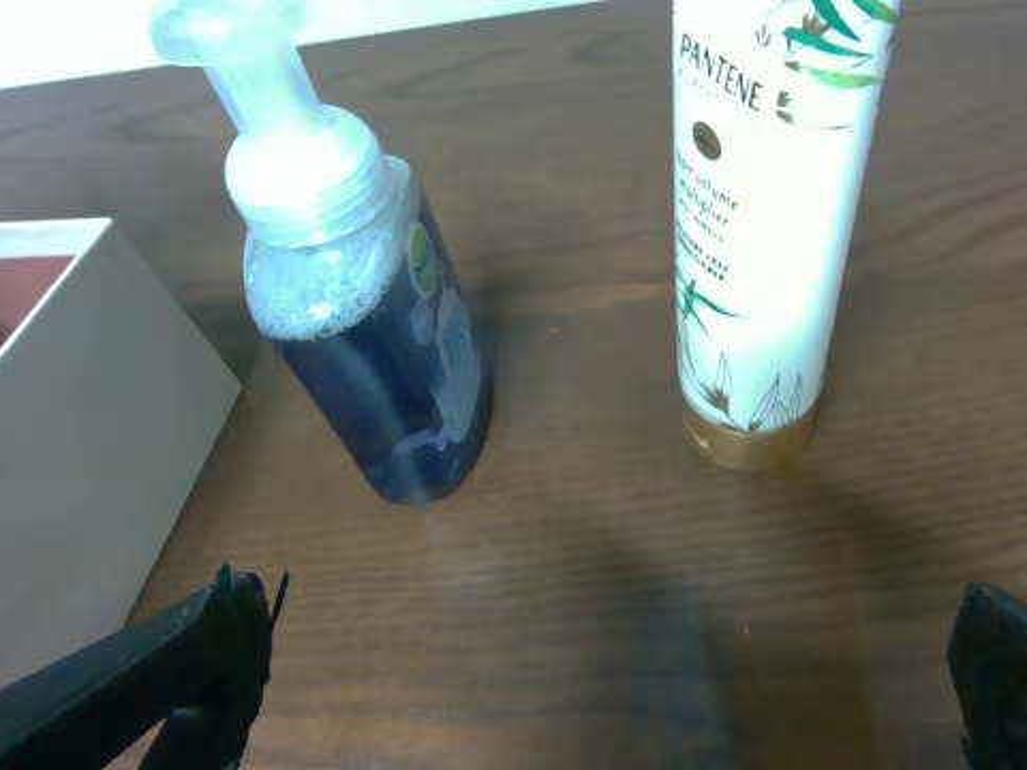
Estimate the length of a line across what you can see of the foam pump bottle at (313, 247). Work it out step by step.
Actual size ≈ 5.6 cm
Edges: (245, 272), (428, 205)
Size in pixels = √((428 − 245)² + (272 − 205)²) = 195 px
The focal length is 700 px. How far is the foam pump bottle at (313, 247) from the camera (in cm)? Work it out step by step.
Distance from the camera = focal length × actual size ÷ size in pixels = 700 × 5.6 ÷ 195 = 20.1 cm
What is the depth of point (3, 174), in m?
0.46
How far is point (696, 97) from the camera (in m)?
0.16
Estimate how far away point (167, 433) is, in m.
0.26
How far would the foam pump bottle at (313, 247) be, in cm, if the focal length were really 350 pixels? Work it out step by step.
Distance from the camera = focal length × actual size ÷ size in pixels = 350 × 5.6 ÷ 195 = 10.1 cm
